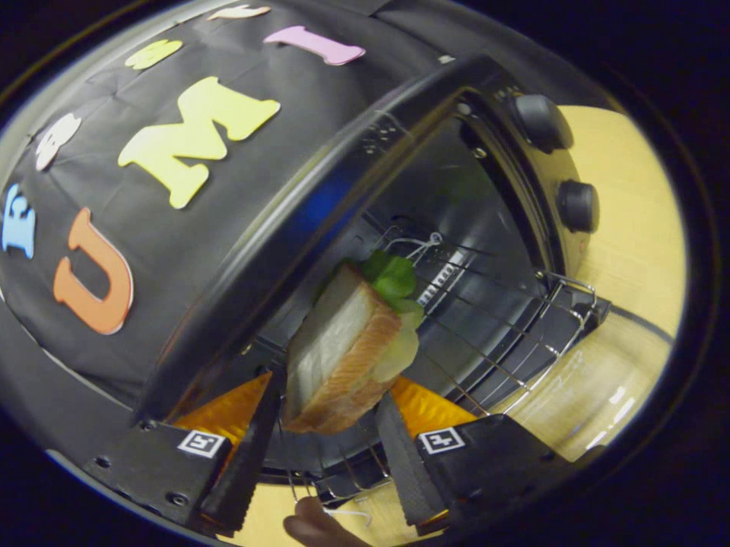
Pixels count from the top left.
<question>Less than 300 mm from the camera: is that where the spot at (128, 276) is?
[A] Yes
[B] No</question>
<answer>[B] No</answer>
<question>How far off is the spot at (191, 142) from whoever took this picture?
[A] 390 mm
[B] 209 mm</question>
<answer>[A] 390 mm</answer>
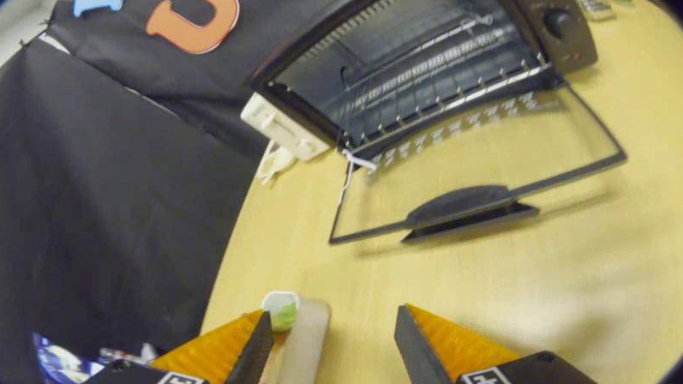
<question>Less than 100 mm from the camera: is that where the door handle at (470, 208) is?
[A] Yes
[B] No</question>
<answer>[B] No</answer>
<question>How far off is the spot at (260, 122) from whoever took this picture?
[A] 428 mm
[B] 877 mm
[C] 209 mm
[D] 102 mm</question>
<answer>[A] 428 mm</answer>
